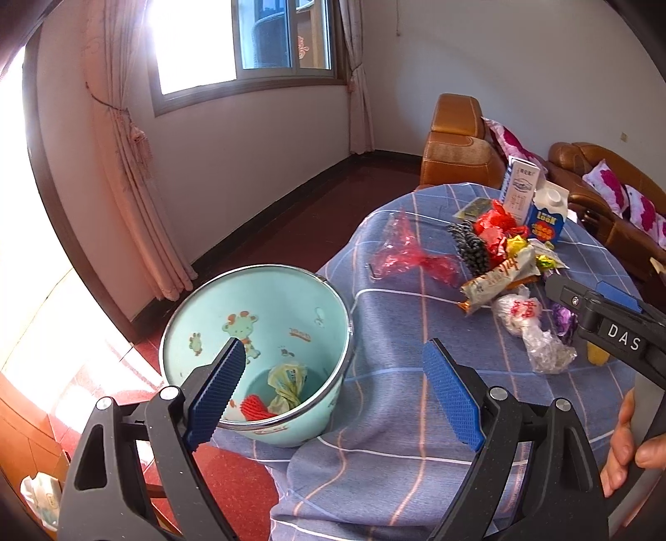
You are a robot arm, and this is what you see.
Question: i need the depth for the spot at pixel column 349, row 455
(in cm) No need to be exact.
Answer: 22

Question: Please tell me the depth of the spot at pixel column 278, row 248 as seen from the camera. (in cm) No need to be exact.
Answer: 146

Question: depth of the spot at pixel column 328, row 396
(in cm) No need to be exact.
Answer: 22

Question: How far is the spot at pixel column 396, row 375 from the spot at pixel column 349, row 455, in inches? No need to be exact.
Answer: 4

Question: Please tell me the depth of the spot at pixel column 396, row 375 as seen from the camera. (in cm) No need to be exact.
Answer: 21

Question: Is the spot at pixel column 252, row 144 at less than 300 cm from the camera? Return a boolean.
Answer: true

